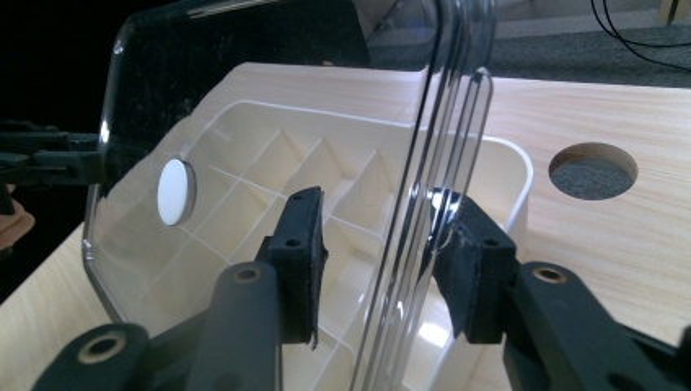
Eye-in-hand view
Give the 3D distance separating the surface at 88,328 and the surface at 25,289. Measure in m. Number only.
0.192
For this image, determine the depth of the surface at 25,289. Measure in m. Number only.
0.468
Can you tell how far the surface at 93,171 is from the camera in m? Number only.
0.264
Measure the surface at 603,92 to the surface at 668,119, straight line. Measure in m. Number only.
0.047
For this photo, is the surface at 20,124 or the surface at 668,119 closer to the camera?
surface at 668,119
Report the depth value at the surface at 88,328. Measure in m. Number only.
0.363
